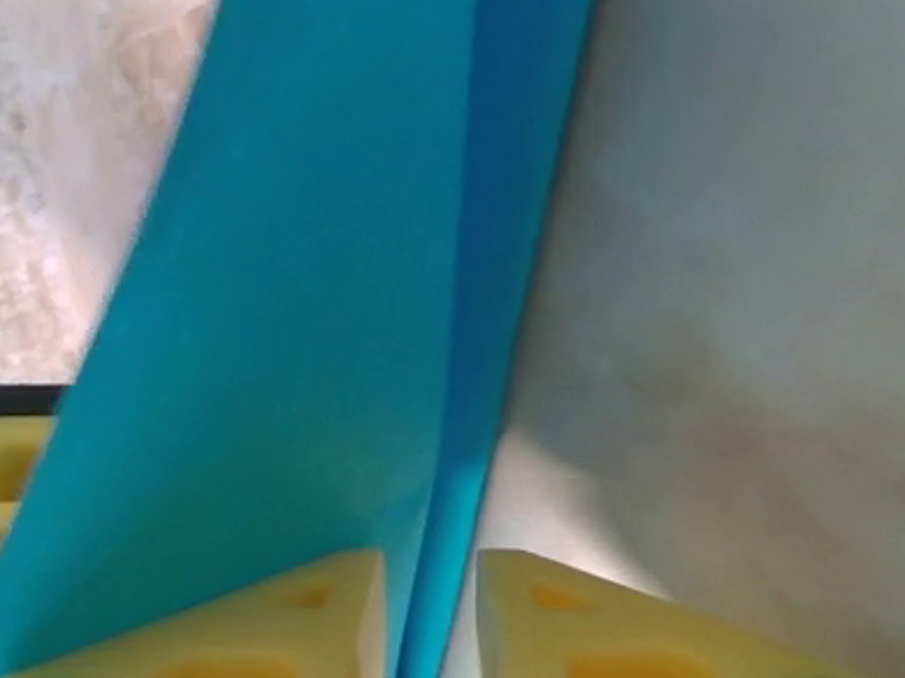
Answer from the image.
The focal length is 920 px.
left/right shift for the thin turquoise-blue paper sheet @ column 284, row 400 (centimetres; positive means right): -1.3
